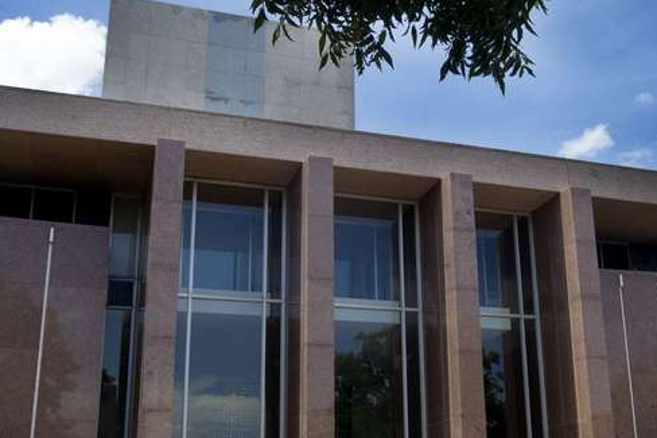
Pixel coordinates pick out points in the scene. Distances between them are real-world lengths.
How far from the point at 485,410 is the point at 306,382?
5.31 meters

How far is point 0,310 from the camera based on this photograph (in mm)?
21521

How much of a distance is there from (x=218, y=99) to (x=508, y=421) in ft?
45.1

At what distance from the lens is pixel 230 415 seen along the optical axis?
71.5ft

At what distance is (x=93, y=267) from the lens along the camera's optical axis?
22.6m

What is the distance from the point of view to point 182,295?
73.6 feet

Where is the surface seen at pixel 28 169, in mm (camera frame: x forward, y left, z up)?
(23484, 8049, 1329)

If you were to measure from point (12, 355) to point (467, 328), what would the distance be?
1155 centimetres

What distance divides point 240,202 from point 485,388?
8753mm

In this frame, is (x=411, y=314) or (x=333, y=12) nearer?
(x=333, y=12)

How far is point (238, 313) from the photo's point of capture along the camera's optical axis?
22.7m

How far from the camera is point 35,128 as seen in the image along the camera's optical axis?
853 inches

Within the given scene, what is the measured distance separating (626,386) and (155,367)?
1412 cm

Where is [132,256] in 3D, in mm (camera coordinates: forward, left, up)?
(23877, 5419, -1057)

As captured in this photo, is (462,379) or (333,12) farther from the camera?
(462,379)

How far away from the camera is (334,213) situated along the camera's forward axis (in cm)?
2473

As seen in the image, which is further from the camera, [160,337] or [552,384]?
[552,384]

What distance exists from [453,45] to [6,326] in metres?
16.8

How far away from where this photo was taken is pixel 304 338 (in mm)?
21098

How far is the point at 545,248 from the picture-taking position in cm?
2535

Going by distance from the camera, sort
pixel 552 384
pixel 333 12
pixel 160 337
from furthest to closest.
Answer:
pixel 552 384 > pixel 160 337 > pixel 333 12

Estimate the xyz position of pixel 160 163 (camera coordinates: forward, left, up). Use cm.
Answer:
(2171, 421, 138)

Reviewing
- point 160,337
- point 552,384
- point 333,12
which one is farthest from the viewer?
point 552,384
